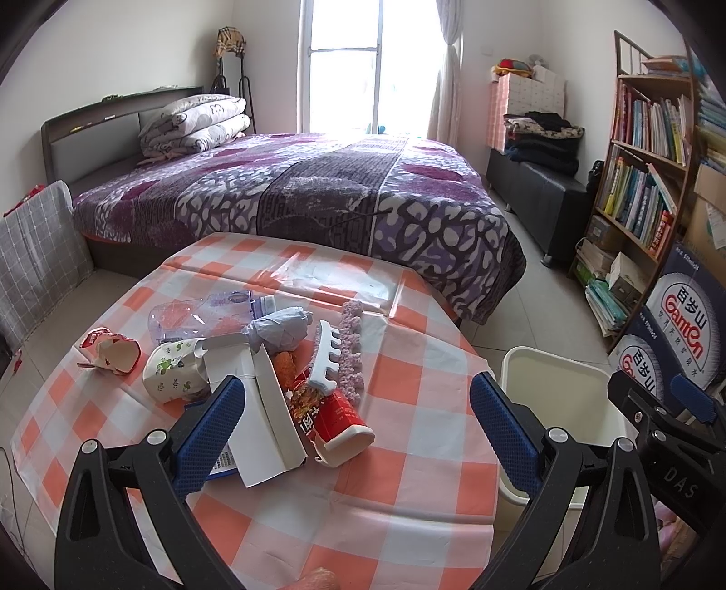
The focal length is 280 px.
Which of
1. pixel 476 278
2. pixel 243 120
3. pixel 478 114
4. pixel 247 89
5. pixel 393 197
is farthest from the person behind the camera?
pixel 247 89

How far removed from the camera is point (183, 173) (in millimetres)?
819

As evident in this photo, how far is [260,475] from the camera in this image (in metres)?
0.196

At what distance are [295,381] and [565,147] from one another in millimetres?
1974

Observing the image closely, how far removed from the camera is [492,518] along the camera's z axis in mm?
177

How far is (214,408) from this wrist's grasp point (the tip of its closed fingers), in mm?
69

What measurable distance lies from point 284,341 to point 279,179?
46.8 centimetres

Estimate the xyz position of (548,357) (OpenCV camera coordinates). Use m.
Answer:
(0.279, 0.083, 0.334)

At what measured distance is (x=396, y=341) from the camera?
34.7 cm

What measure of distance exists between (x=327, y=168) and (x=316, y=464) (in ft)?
2.299

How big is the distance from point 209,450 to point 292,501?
17.8 centimetres

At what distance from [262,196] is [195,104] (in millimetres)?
1438

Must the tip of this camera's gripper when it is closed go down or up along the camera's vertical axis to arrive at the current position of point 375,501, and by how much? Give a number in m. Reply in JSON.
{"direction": "down", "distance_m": 0.144}

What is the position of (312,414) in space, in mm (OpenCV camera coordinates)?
(-40, 99, 229)

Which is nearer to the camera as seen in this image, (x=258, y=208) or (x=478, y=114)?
(x=258, y=208)

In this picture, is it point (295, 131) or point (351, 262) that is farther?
point (295, 131)

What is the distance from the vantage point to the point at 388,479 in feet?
0.722

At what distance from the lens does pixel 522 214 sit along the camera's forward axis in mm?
1334

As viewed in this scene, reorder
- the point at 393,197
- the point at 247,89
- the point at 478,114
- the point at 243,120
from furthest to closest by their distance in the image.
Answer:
1. the point at 247,89
2. the point at 478,114
3. the point at 243,120
4. the point at 393,197

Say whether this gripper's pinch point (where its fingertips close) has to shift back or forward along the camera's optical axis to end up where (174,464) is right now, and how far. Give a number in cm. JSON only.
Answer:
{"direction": "back", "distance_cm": 7.4}

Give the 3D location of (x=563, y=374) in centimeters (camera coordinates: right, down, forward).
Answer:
(31.2, 11.2, 32.9)

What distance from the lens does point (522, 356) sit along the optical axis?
34.4 centimetres

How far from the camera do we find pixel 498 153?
1.743 m

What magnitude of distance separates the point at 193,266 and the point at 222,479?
39.0 centimetres

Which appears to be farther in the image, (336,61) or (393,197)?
(336,61)

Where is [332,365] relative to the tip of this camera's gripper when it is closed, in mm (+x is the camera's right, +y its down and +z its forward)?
(-24, 28, 135)

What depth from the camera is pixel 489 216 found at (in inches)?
20.38
